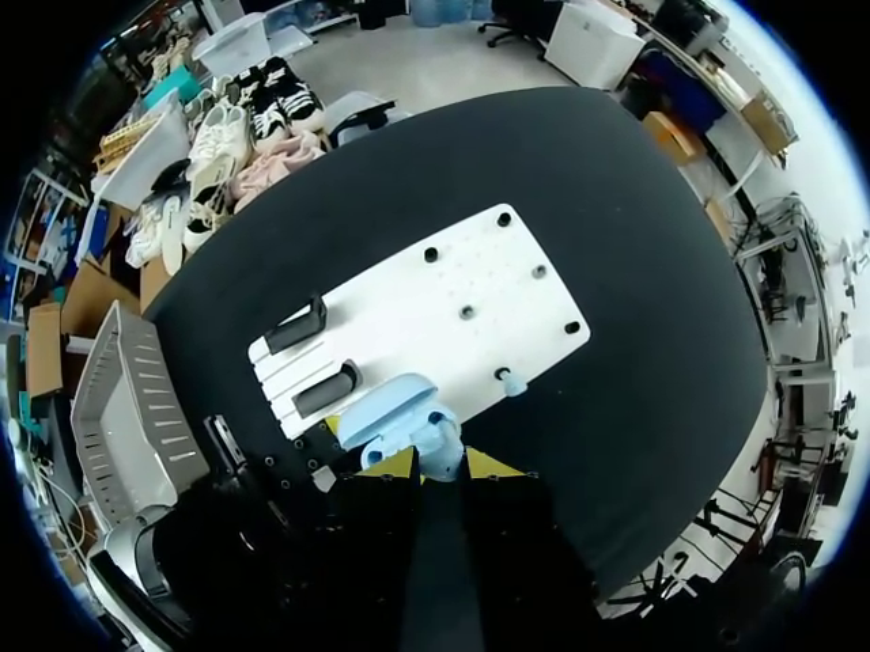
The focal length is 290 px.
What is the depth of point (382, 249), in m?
0.26
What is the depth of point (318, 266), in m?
0.26
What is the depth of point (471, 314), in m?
0.24
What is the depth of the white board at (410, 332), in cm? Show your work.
True size ≈ 15.7 cm
Edge pixels: (373, 266), (459, 420)
Apparent size = √((459 − 373)² + (420 − 266)²) = 176 px
Distance from the camera = focal length × true size / apparent size = 290 × 15.7 / 176 = 25.9 cm
